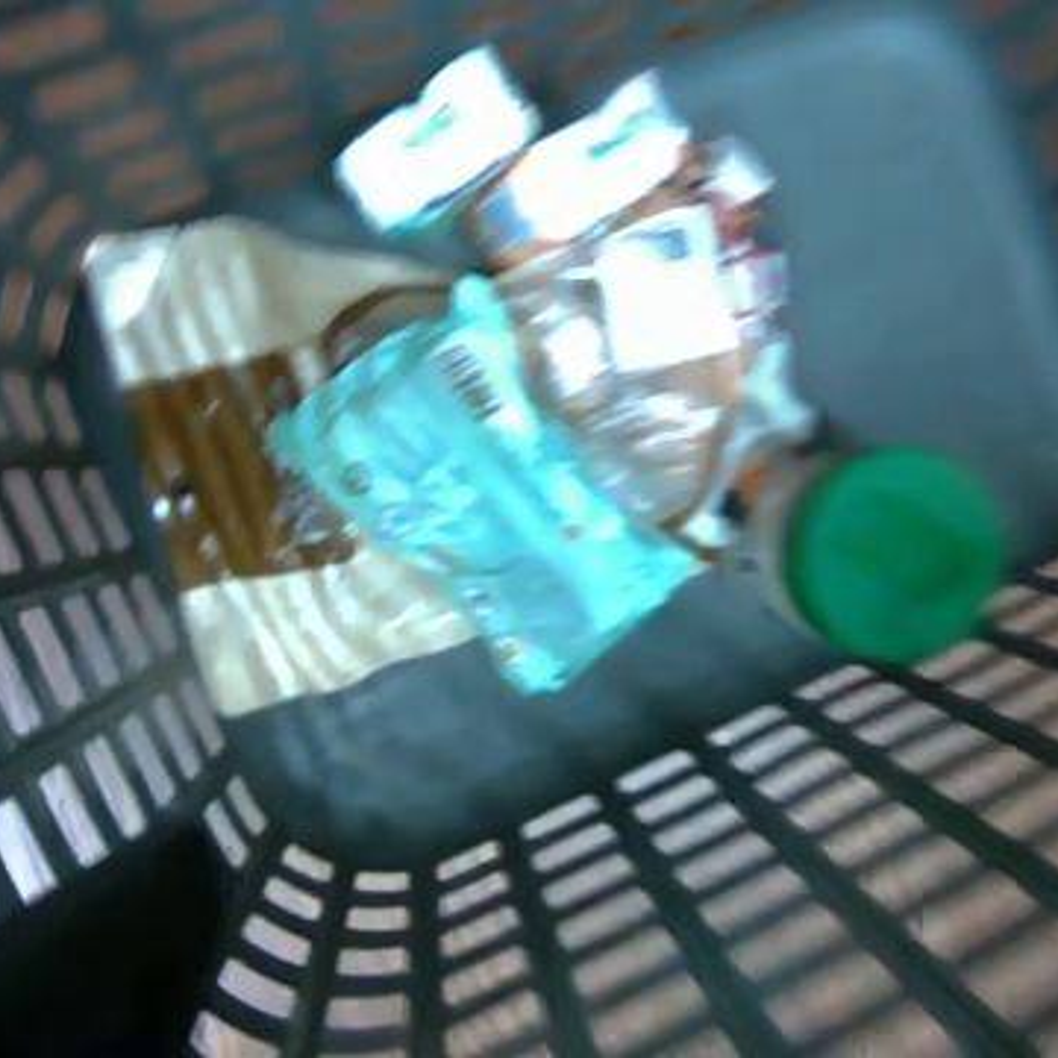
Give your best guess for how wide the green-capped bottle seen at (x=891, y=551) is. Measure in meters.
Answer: 0.064m
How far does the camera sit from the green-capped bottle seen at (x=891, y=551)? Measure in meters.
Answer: 0.287m
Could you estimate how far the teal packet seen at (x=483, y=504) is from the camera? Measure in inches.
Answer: 12.0in
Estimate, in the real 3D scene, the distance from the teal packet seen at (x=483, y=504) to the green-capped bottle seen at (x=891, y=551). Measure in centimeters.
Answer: 12.8cm
